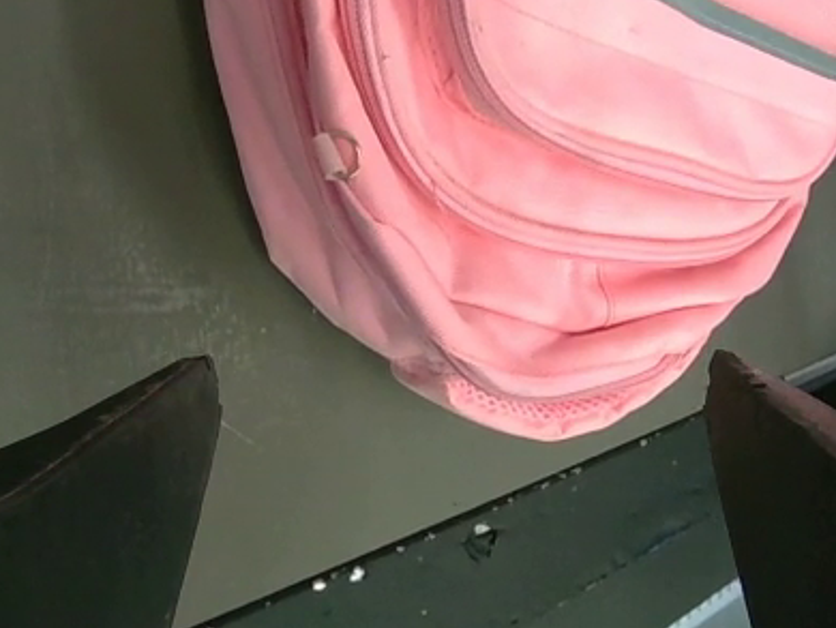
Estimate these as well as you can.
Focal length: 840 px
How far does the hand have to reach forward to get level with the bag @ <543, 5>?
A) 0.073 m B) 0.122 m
B) 0.122 m
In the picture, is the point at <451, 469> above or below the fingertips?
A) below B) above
A) below
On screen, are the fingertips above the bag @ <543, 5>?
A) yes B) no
B) no
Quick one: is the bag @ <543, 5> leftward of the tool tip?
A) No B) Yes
A) No
